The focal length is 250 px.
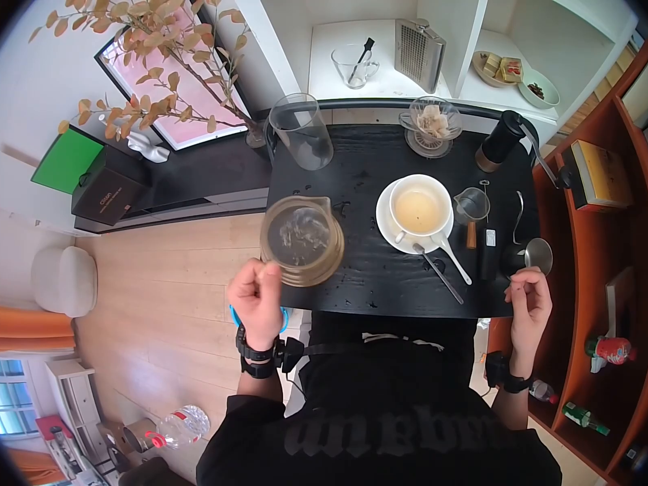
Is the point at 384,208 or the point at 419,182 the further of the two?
the point at 384,208

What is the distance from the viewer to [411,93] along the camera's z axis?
46.4cm

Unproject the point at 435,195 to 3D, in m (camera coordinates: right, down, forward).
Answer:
(0.180, -0.077, 0.369)

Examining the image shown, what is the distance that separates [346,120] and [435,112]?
1.827 feet

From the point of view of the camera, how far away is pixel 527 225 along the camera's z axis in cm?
38.1

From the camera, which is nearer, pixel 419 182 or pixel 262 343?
pixel 262 343

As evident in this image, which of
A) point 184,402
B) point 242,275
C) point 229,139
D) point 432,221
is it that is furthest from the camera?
point 184,402

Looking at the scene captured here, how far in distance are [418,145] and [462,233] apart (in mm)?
193

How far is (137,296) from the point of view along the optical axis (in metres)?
1.324

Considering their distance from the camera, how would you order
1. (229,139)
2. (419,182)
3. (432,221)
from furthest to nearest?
(229,139)
(432,221)
(419,182)

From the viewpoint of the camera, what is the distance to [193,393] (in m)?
1.197

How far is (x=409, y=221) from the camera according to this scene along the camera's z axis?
420mm

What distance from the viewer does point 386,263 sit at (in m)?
0.444

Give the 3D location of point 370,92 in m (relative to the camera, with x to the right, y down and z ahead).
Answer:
(0.105, -0.343, 0.485)

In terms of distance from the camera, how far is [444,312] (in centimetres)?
40.7

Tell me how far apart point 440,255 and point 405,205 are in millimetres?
113

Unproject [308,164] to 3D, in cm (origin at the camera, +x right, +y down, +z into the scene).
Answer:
(-3.2, -16.5, 50.4)

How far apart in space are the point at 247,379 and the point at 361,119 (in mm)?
915

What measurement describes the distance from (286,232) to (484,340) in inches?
44.05

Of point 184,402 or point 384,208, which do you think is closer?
point 384,208

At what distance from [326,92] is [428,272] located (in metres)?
0.461

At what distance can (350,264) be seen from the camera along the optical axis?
1.505ft

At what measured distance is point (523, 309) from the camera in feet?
0.796
